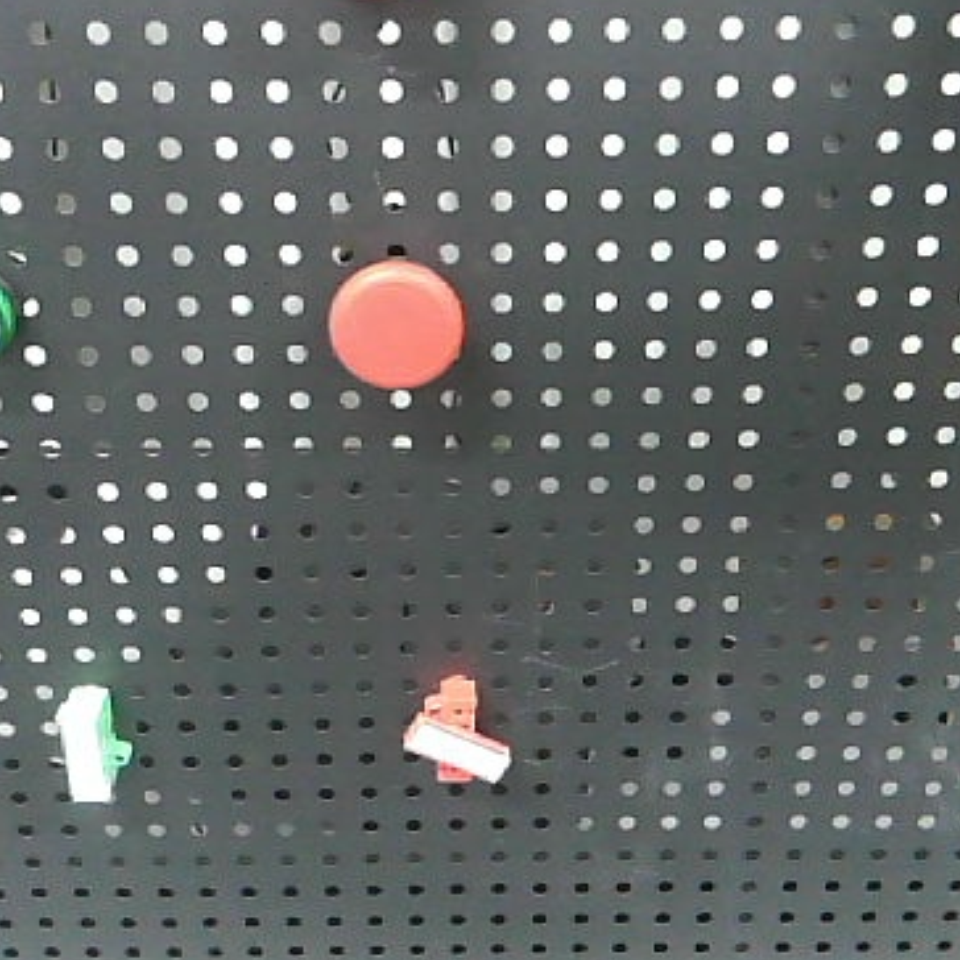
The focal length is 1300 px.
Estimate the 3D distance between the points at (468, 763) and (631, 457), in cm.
12.3
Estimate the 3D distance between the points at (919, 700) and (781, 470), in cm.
10.9
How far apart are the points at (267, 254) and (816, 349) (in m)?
0.17
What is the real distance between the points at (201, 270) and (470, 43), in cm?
10.3
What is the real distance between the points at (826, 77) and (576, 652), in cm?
20.4
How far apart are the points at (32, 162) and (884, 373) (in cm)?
26.3
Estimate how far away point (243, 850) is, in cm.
48.6
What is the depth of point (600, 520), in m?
0.43
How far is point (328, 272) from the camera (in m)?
0.39
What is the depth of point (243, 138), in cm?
36.9
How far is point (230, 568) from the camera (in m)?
0.43
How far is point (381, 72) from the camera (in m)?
0.36
